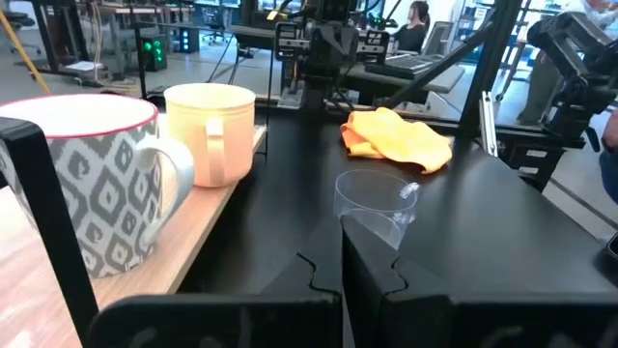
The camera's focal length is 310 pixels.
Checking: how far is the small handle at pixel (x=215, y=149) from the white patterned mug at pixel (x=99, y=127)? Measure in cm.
12 cm.
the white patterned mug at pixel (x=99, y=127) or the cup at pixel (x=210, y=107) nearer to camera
The white patterned mug.
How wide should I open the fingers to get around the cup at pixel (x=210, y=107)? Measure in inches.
3 in.
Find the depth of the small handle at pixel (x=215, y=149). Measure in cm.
29 cm.
